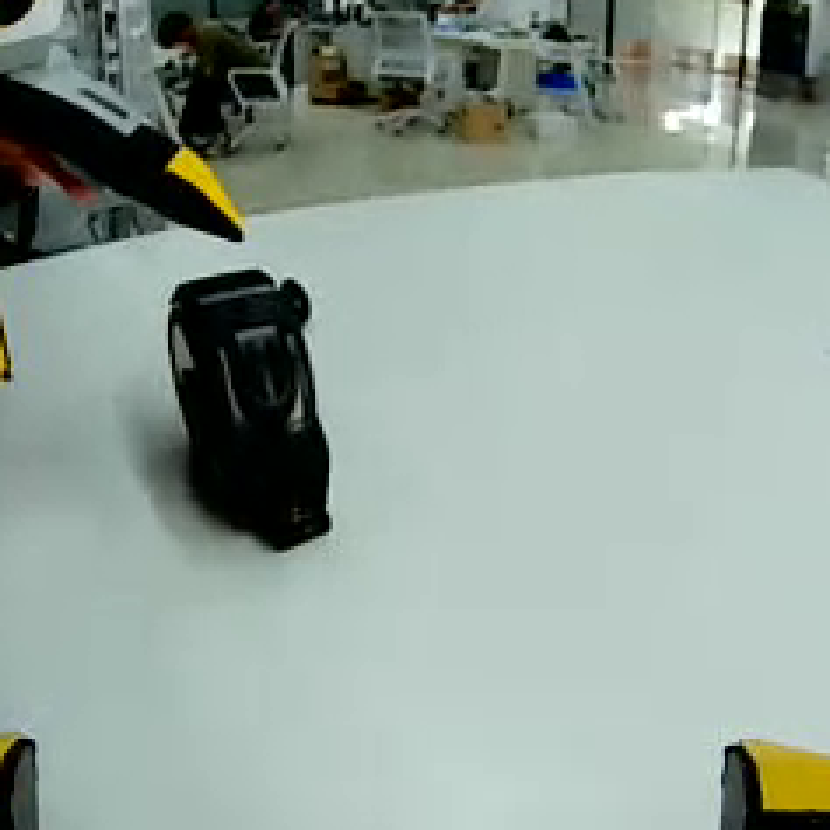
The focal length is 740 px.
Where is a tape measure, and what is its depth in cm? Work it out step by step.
Pixel: (250, 400)
Endpoints: (231, 275), (266, 543)
Apparent size = √((266 − 231)² + (543 − 275)²) = 270 px
Real size ≈ 10.8 cm
Depth = focal length × real size ÷ apparent size = 740 × 10.8 ÷ 270 = 29.6 cm
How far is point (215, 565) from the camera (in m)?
0.273
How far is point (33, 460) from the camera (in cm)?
33.6
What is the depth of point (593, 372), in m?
0.392
